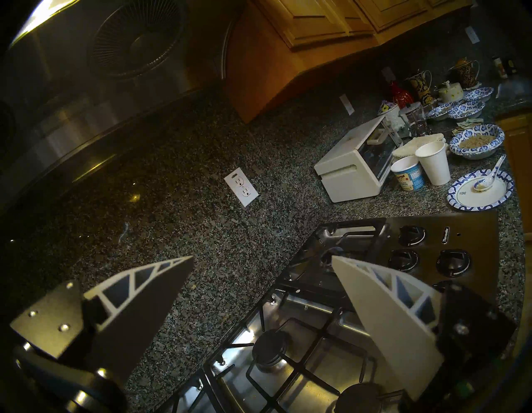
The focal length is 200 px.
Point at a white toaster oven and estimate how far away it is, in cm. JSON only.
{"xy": [353, 169], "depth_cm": 68.7}
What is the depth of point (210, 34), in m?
0.439
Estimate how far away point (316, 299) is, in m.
0.452
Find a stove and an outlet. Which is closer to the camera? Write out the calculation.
Stove: pixel (302, 353), depth ≈ 35.9 cm
Outlet: pixel (237, 181), depth ≈ 64.1 cm
Depths: 35.9 < 64.1
Closer: stove
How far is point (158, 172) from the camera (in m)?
0.522
